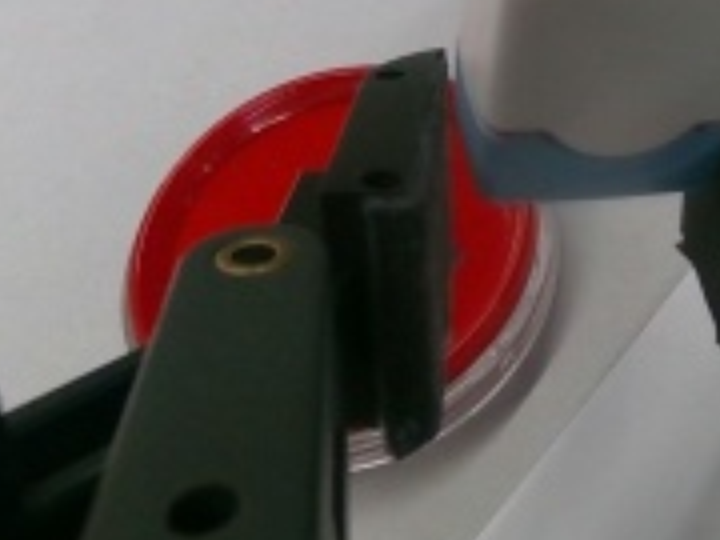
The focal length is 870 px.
the spot at pixel column 14, row 434 observed depth (millimeters):
75
the red dish at column 246, row 158 z-depth (millimeters):
176
range delta the spot at pixel column 562, row 434 minus the spot at pixel column 222, row 254 (millimeters):
58
farther from viewpoint the spot at pixel column 274, row 234 vs the spot at pixel column 186, row 74:
spot at pixel column 186, row 74
how much farther the spot at pixel column 22, row 326 is than the spot at pixel column 606, row 294 (millimeters):
40
the spot at pixel column 274, row 234 ↔ the red dish at column 246, row 158 distance (millimeters):
94
estimated 3D distance, the spot at pixel column 22, row 326 to the spot at pixel column 222, row 254 (millimeters):
121
the spot at pixel column 186, row 74 distance from the spot at pixel column 562, row 434 (millimeters):
128
